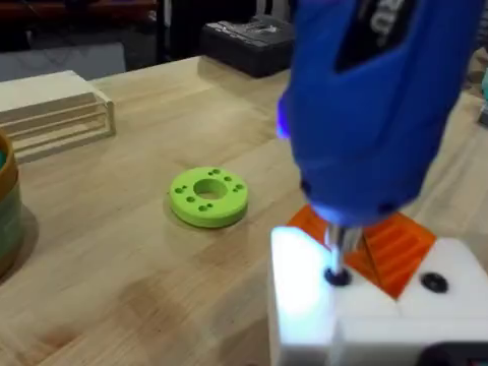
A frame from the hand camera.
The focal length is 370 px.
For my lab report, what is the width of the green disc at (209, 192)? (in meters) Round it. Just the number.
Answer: 0.08
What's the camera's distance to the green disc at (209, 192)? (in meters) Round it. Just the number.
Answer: 0.44
